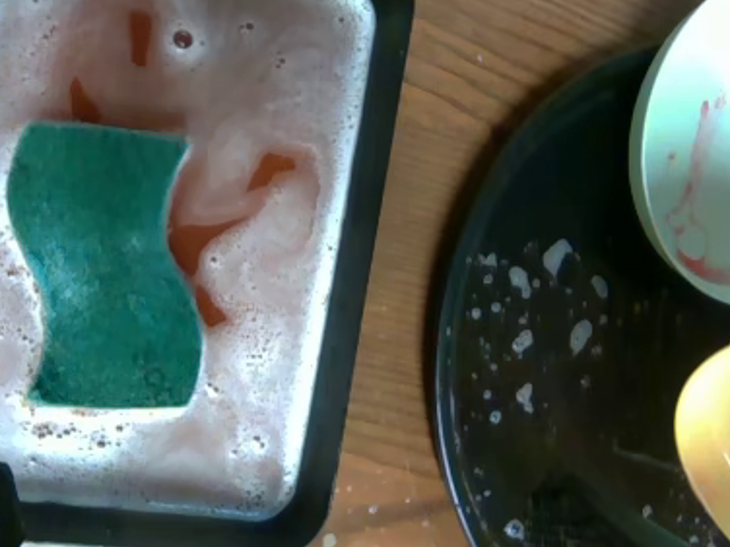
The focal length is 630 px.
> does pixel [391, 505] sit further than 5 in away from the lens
yep
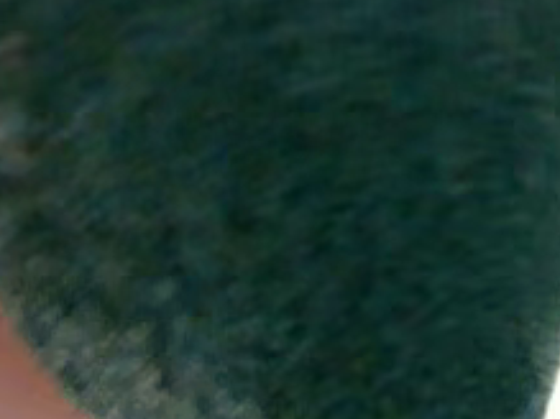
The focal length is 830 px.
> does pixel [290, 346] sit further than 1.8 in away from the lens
yep
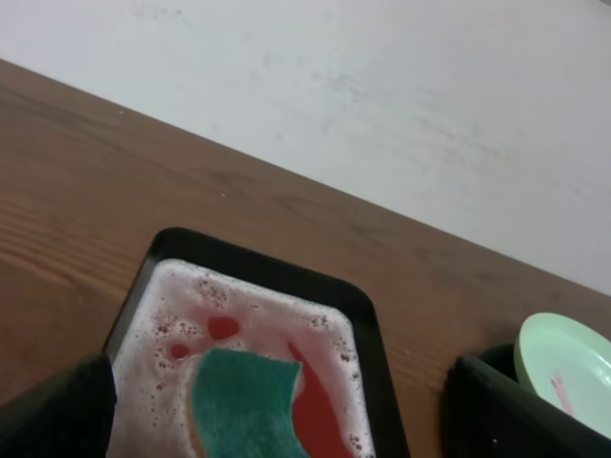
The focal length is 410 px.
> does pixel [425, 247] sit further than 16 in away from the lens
yep
